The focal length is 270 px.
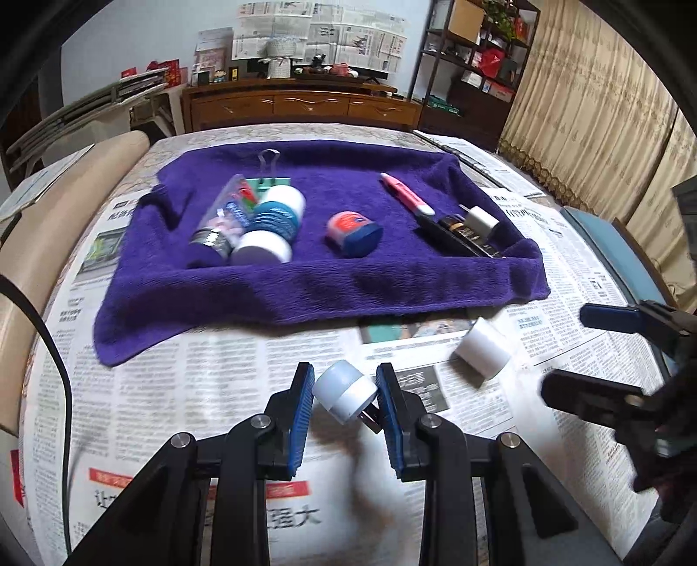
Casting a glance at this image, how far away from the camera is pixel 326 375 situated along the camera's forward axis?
110 mm

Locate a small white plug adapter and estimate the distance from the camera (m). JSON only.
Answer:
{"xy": [343, 389], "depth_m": 0.106}

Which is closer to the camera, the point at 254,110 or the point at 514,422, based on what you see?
the point at 514,422

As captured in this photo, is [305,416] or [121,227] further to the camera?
[121,227]

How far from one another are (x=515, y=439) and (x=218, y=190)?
0.966 ft

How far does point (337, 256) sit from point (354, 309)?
0.055 metres

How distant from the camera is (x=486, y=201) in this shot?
0.803ft

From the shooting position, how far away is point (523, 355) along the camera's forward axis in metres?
0.169

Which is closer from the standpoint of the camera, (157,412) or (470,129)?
(157,412)

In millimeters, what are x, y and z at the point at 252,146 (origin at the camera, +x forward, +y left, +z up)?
(248, 102, 174)

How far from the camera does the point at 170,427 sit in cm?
10.9

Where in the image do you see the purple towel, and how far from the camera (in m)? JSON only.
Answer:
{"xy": [304, 278], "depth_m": 0.142}

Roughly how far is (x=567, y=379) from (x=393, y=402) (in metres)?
0.079

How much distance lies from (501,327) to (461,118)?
257.9cm

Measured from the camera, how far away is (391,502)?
0.342 feet

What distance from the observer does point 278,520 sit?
9.2 centimetres

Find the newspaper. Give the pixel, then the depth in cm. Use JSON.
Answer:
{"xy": [174, 392], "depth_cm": 12.1}

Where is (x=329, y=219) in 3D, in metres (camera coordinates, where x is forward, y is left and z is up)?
(0.222, 0.013, 0.072)

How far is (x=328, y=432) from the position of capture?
0.406ft

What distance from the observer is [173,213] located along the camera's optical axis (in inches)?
7.15
